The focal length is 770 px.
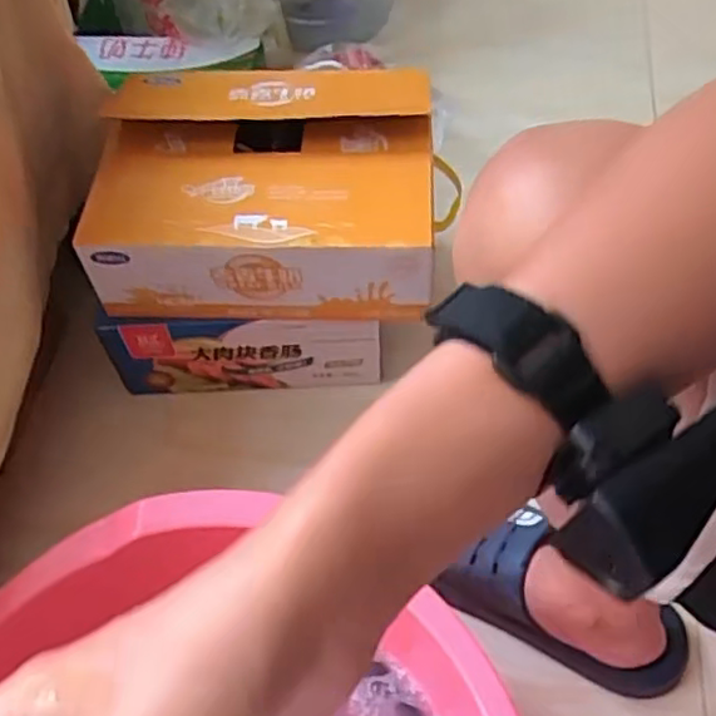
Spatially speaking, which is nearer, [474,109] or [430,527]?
[430,527]

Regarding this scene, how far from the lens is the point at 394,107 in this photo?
79.6cm

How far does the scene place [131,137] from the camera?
2.665ft

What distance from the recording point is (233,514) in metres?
0.62

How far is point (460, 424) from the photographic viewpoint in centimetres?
22.8

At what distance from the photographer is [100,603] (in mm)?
583

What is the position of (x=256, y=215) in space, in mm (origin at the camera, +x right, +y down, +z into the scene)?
(-99, -139, 754)

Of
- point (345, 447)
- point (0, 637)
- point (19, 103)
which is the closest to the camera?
point (345, 447)

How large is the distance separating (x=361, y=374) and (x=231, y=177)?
27.5cm

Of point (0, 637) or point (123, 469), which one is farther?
point (123, 469)

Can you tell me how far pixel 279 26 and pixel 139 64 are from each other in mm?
226

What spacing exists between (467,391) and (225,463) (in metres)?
0.67

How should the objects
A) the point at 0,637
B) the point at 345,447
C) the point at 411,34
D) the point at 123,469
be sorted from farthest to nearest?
the point at 411,34 > the point at 123,469 > the point at 0,637 > the point at 345,447

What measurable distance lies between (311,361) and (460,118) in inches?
21.76

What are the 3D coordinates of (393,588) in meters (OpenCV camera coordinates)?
(0.011, 0.069, 0.230)

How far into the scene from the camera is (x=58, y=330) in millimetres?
943

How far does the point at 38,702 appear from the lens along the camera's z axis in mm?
223

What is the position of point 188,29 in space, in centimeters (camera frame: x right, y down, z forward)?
(-24.7, -47.8, 113.4)

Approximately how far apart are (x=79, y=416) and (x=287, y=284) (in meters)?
0.33

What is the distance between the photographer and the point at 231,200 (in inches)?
30.24

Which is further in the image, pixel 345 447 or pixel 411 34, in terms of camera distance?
pixel 411 34

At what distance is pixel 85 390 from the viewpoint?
931 millimetres

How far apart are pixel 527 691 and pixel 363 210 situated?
483 millimetres
